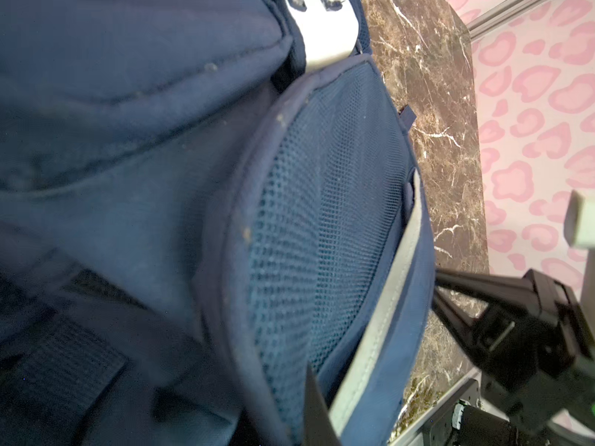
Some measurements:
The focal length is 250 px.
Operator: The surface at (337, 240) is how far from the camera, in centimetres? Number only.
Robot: 9.9
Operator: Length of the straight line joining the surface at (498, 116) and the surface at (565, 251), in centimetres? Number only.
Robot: 32.6
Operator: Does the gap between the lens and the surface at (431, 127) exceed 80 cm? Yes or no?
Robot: no
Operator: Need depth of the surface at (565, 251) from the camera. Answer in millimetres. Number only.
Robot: 569
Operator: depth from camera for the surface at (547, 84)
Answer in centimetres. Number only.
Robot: 59.0
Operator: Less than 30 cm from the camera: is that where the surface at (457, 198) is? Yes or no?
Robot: no
